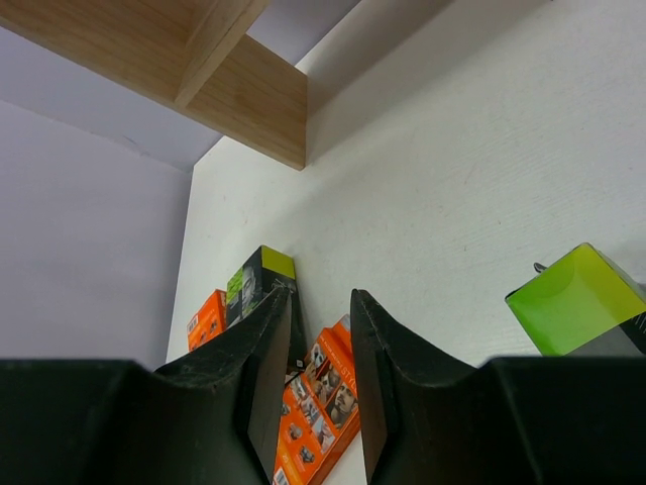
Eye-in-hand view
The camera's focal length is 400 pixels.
Question: Need the farther of the orange packs at (323, 394) and the black-and-lime box at (573, 313) from the camera.
Answer: the orange packs

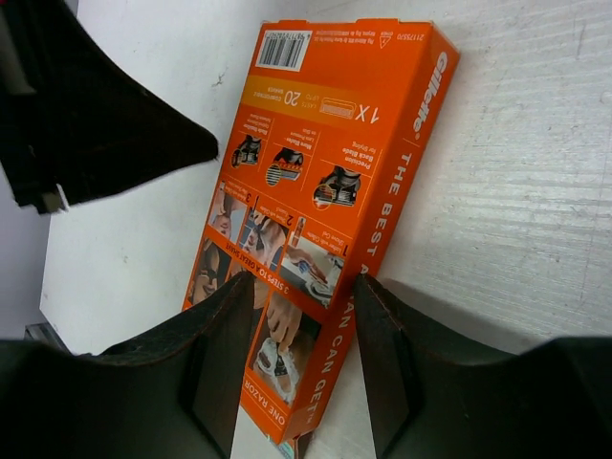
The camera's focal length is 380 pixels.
Question: Need the farther of the orange pack at (325, 191) and the surface at (399, 322) from the camera.
Answer: the orange pack at (325, 191)

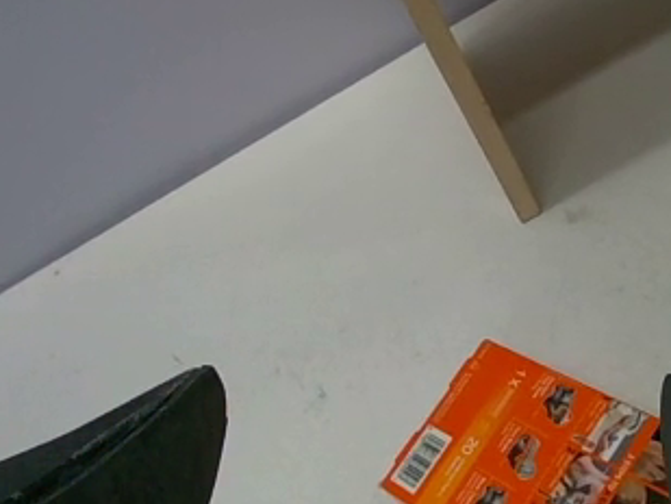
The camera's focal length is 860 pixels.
Question: Need the farther of the surface at (263, 287) and the pack at (541, 485) from the camera.
Answer: the surface at (263, 287)

